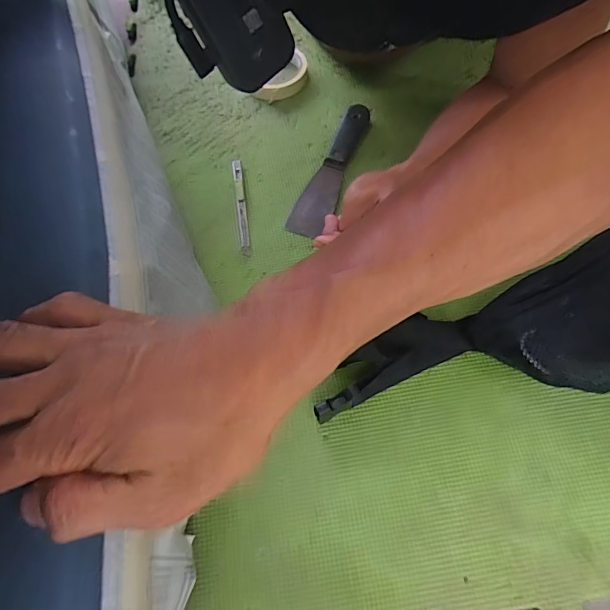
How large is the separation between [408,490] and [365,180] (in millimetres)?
280

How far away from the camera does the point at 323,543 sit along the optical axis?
1.171 feet

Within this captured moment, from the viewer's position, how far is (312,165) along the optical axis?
21.53 inches

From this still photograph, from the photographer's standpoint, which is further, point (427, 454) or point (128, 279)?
point (427, 454)

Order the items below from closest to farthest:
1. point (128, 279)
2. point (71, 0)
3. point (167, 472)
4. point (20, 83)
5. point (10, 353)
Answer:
point (167, 472), point (10, 353), point (128, 279), point (20, 83), point (71, 0)

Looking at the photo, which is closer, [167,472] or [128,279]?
[167,472]

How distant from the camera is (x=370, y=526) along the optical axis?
14.20 inches

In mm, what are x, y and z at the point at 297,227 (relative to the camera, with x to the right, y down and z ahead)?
(-9, -91, 499)

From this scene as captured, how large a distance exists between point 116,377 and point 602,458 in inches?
16.10

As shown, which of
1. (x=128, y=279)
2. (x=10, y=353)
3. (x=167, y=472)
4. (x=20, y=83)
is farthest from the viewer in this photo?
(x=20, y=83)

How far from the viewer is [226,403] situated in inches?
6.95

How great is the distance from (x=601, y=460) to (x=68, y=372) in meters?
0.42

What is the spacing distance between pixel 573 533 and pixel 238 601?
278 millimetres

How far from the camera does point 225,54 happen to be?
258mm

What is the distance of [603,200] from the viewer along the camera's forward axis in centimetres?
19.7

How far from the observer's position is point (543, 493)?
36.7 centimetres

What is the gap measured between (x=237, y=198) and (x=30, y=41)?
0.23 m

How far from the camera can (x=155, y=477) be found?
0.545 ft

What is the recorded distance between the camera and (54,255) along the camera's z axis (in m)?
0.27

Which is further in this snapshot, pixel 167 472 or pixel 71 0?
pixel 71 0

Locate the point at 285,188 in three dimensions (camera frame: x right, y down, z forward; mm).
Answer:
(-24, -145, 530)

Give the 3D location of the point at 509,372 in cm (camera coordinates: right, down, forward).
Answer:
(19.5, 6.4, 40.8)

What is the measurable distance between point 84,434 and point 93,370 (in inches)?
1.03
